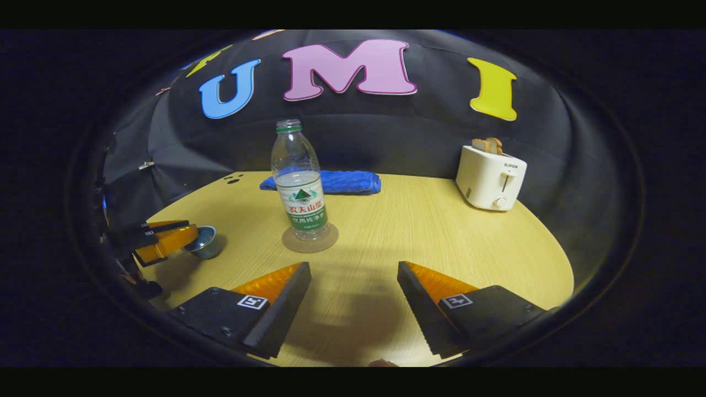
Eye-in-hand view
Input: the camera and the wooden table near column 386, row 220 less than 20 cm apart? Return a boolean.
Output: false
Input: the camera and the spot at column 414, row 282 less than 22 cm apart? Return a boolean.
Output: true
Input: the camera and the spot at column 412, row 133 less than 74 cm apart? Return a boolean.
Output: true
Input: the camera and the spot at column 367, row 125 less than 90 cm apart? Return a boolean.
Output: true
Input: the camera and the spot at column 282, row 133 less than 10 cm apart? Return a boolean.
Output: false
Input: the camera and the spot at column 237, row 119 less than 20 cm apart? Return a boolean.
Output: false
